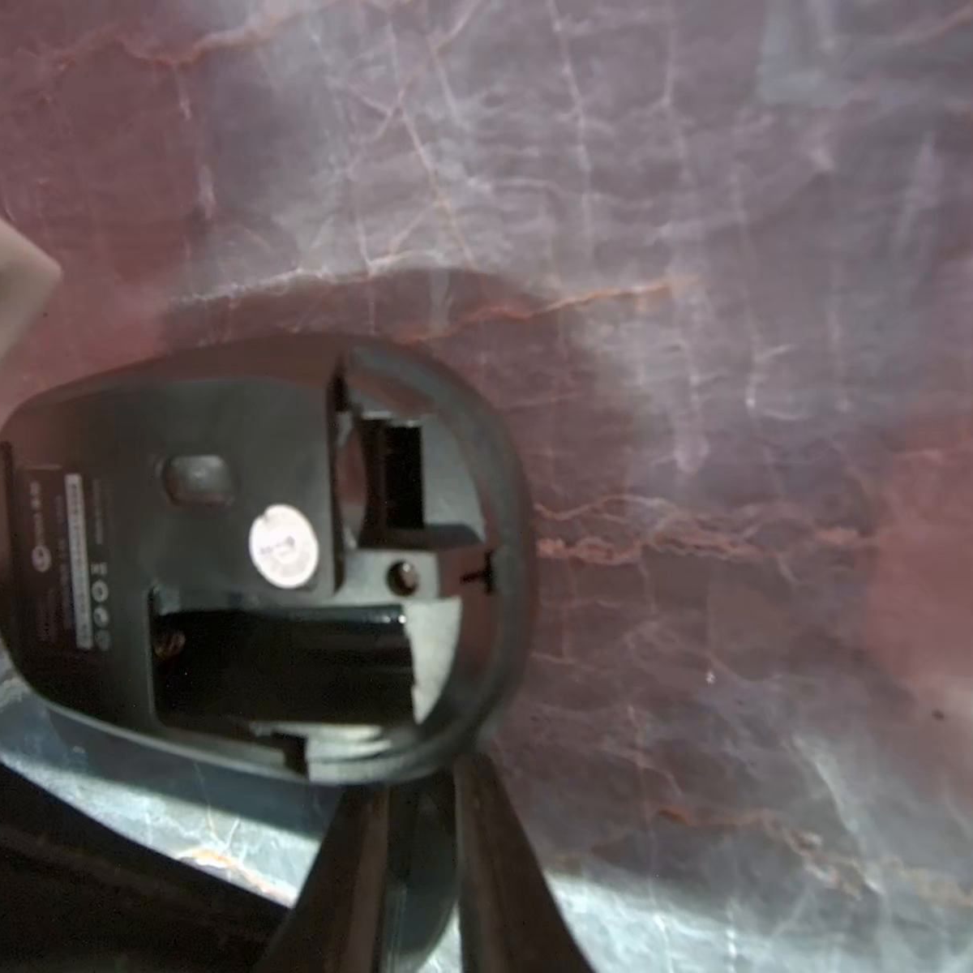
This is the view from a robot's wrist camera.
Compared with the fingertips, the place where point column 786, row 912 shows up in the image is lower.
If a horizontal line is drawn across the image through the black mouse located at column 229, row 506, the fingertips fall below it.
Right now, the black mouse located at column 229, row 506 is 2.3 inches from the gripper tips.
